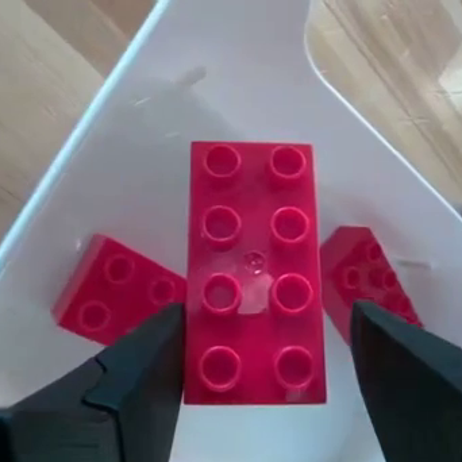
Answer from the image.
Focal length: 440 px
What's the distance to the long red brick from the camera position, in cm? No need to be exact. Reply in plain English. About 10 cm.
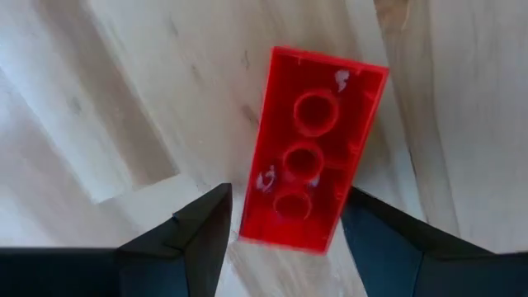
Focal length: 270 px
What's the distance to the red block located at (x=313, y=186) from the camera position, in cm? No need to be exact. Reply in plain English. About 9 cm.
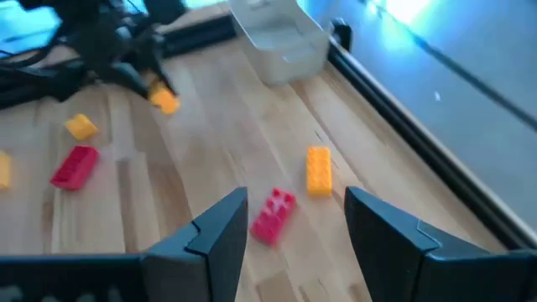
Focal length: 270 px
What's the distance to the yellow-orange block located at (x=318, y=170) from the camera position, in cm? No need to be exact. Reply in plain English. About 36 cm.
